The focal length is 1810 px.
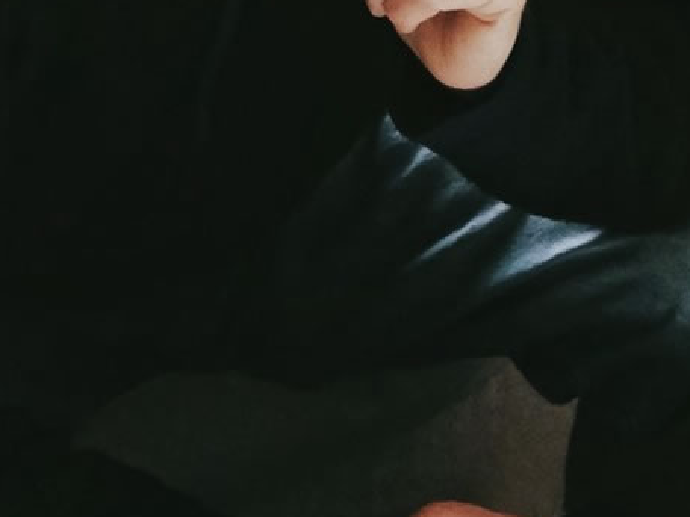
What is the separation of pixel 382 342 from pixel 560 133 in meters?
0.21

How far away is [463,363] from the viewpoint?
1.35 meters

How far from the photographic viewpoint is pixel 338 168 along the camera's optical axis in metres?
1.25

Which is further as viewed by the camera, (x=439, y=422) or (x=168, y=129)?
(x=439, y=422)

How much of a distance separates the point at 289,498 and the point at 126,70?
43cm

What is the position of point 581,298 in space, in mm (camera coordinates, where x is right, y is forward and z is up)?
(153, 1174, -26)

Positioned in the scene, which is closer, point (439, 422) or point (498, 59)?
point (498, 59)

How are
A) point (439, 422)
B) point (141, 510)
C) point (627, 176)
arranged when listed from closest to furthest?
point (141, 510), point (627, 176), point (439, 422)

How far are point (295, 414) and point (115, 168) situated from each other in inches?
11.9

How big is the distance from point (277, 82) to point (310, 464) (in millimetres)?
348

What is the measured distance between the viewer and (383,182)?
1.26 meters

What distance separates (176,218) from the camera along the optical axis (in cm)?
111

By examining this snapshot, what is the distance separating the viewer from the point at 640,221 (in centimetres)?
116

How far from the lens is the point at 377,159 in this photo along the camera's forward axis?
50.0 inches

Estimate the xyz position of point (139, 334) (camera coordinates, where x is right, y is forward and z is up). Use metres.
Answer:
(-0.13, 1.18, -0.05)

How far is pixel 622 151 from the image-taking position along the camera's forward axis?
113 cm

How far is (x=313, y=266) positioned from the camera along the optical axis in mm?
1225

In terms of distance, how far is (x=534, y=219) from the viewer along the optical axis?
121cm

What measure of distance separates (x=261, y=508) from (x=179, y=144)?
345 mm

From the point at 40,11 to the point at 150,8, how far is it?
0.06 metres

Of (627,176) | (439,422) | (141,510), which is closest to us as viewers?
(141,510)

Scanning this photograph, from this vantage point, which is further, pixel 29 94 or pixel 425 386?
pixel 425 386

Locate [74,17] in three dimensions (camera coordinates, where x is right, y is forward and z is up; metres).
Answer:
(-0.14, 0.96, 0.13)
